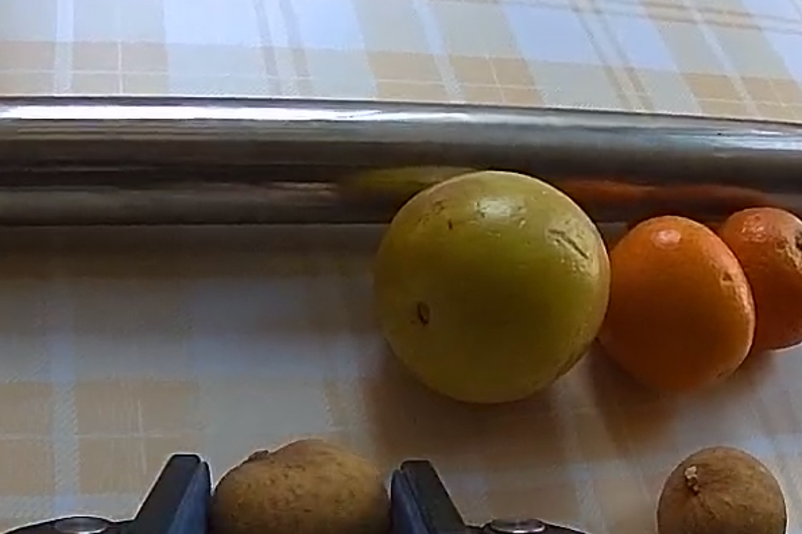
Want the small brown fruit @ column 720, row 496 closer to the image centre? Push it from which side, right or left?
Options: left | right
right
An arrow drawn on the photo from the small brown fruit @ column 720, row 496 to the yellow fruit @ column 488, row 271 points which way horizontally, left or right?
Options: left | right
left
Rejecting the object shown higher in the frame, which of the small brown fruit @ column 720, row 496 or the yellow fruit @ column 488, row 271 would be chosen?
Options: the small brown fruit | the yellow fruit
the small brown fruit
